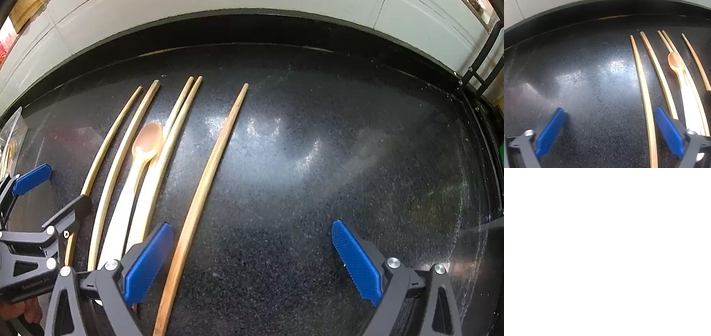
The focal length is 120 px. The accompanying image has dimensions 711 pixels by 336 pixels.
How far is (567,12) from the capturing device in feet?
0.568

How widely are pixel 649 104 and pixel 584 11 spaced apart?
0.190 meters

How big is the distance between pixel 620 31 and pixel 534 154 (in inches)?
7.58

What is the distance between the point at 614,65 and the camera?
0.474 feet

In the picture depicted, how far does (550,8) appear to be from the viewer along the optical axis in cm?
16.4

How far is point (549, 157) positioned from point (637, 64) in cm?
15.4

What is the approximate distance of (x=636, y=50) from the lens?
15.4cm

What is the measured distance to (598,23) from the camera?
0.190m

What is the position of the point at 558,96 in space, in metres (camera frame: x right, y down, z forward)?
(-0.056, 0.016, 0.126)

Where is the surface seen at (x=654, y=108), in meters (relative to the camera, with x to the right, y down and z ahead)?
(0.051, 0.027, 0.117)

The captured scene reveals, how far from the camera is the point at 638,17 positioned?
20.1 centimetres

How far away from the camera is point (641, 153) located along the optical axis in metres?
0.096

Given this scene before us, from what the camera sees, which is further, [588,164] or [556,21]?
[556,21]

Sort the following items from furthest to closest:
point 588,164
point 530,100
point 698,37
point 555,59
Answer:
point 698,37 → point 555,59 → point 530,100 → point 588,164

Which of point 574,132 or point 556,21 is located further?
point 556,21

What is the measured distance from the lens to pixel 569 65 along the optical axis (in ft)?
0.482

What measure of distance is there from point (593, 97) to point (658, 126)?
75mm

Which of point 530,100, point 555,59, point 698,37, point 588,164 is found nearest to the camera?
point 588,164

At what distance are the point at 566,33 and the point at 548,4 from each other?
73mm

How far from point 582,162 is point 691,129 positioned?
101 mm

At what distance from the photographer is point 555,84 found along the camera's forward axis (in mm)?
134

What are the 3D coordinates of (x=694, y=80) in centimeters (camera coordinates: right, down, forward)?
(12.4, -0.2, 13.0)

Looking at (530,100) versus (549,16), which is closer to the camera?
(530,100)
